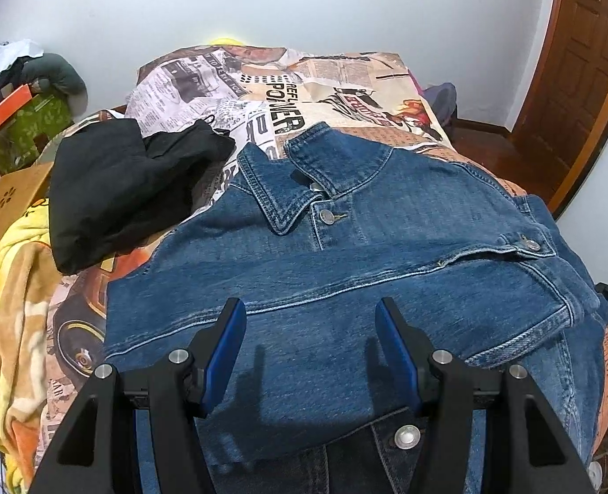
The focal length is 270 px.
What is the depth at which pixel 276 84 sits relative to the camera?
53.5 cm

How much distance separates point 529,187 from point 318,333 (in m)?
1.82

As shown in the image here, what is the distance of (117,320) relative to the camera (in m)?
0.22

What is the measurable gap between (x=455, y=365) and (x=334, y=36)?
59.35 inches

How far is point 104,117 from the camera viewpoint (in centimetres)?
66.3

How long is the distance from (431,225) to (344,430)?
192 millimetres

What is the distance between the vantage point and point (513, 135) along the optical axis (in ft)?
4.99

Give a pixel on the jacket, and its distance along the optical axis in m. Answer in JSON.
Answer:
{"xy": [355, 269], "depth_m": 0.201}

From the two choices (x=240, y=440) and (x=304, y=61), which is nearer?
(x=240, y=440)

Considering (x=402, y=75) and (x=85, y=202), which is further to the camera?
(x=402, y=75)

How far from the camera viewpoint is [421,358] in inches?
2.97

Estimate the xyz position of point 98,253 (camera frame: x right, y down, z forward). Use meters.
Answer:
(-0.268, 0.012, 0.280)

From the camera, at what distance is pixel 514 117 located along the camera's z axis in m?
1.47

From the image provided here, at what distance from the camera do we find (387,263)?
19.6 centimetres

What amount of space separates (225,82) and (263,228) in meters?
0.45

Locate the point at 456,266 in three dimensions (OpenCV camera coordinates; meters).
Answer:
(0.110, 0.015, 0.176)

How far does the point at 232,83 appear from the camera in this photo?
0.51 meters

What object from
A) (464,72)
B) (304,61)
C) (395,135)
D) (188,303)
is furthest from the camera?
(464,72)
